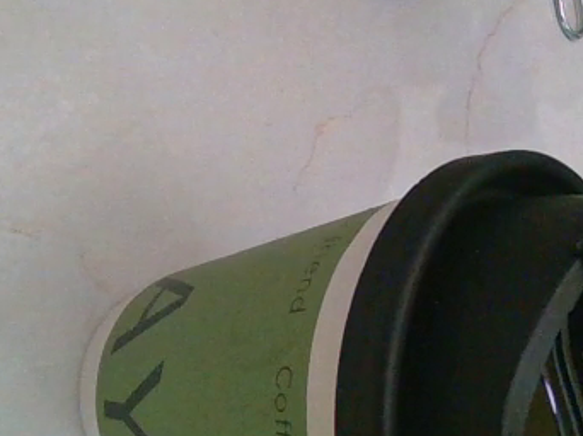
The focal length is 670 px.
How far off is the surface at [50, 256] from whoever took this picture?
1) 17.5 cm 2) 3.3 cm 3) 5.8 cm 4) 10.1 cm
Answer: 1)
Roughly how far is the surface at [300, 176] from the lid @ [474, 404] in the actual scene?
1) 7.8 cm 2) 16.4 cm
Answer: 2)
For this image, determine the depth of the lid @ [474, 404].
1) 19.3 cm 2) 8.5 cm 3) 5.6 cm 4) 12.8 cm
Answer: 2)
